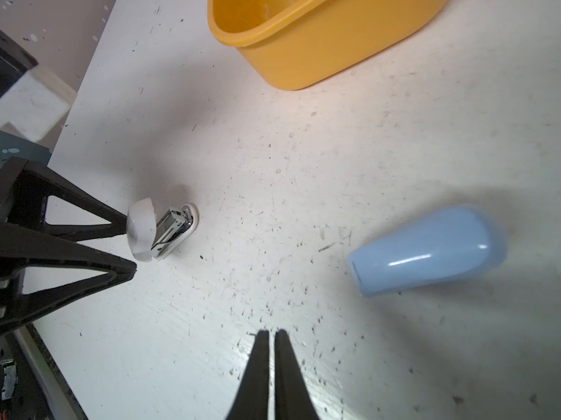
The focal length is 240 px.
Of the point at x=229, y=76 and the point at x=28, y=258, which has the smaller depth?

point at x=28, y=258

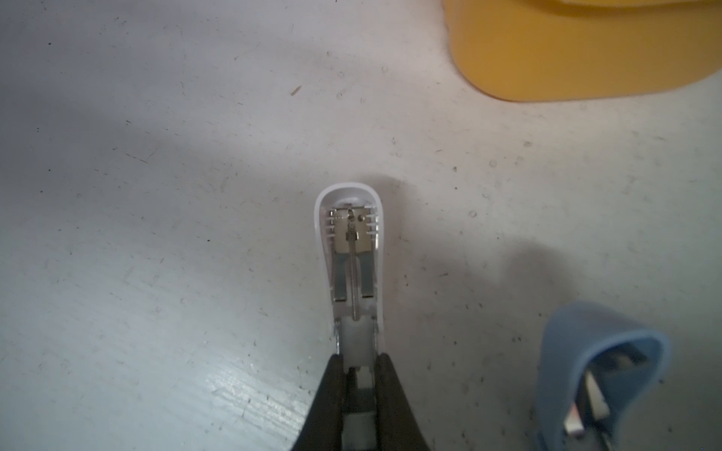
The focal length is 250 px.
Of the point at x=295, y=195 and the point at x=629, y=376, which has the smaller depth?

point at x=629, y=376

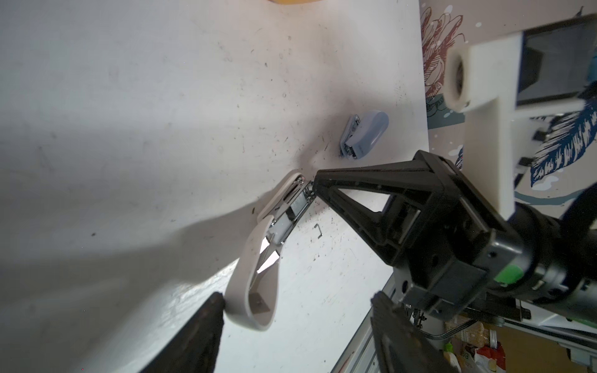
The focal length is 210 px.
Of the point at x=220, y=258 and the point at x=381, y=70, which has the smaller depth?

point at x=220, y=258

